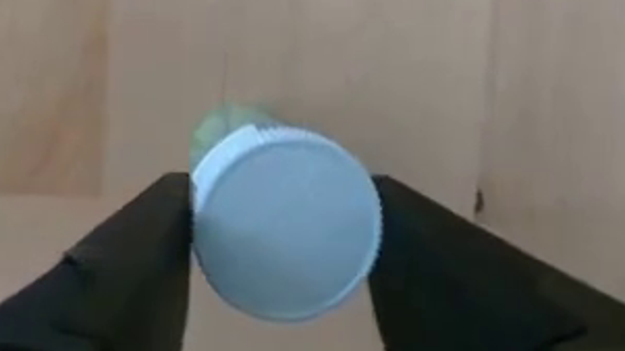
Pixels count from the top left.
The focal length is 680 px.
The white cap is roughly 2.6 cm across.
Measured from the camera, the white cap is 9.0 cm away.
